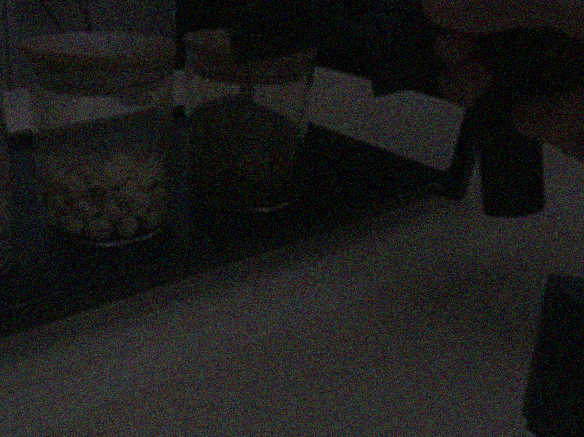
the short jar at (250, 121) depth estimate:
33.3 cm.
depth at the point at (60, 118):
27.6 cm.
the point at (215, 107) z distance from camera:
33.2 cm.
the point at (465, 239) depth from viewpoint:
37.7 cm.
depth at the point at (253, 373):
23.6 cm.
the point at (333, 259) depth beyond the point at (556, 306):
23.7 cm.
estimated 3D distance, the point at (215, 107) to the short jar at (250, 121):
2.0 cm.
